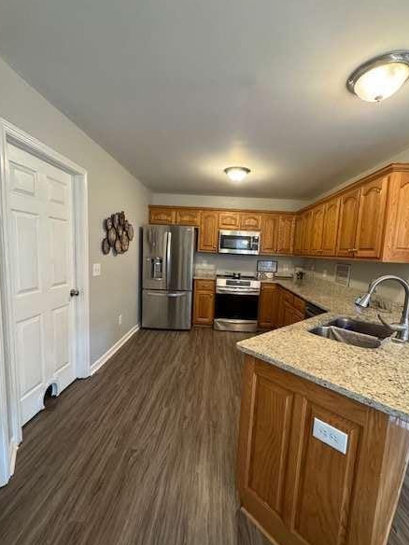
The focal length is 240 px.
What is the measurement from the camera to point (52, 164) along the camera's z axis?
2028 mm

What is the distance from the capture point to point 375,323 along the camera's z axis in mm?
1878

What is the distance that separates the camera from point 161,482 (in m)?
1.41

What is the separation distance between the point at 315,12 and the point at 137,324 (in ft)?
13.1

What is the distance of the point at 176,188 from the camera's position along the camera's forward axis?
174 inches

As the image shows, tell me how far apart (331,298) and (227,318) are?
1.77 meters

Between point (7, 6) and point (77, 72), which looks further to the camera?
point (77, 72)

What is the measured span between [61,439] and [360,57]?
296 cm

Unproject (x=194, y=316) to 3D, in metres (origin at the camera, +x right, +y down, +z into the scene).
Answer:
(-0.17, 0.80, 4.31)

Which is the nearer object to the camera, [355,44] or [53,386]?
[355,44]

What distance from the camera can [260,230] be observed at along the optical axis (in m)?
4.48

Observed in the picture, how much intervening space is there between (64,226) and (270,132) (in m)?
1.99

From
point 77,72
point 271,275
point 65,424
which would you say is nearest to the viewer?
point 77,72

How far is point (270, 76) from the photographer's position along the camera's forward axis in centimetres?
145

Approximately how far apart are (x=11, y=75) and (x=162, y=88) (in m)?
0.90

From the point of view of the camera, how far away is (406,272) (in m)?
2.13

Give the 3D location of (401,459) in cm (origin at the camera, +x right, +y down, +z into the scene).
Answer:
(89, 84, 104)

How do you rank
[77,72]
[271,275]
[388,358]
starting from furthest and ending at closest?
1. [271,275]
2. [77,72]
3. [388,358]

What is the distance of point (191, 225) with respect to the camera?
454 cm

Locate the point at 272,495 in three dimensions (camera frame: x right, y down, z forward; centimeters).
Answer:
(32, 104, 110)

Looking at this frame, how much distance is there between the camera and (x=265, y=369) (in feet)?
3.66

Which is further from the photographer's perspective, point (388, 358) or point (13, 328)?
point (13, 328)

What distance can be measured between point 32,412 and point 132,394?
761 millimetres
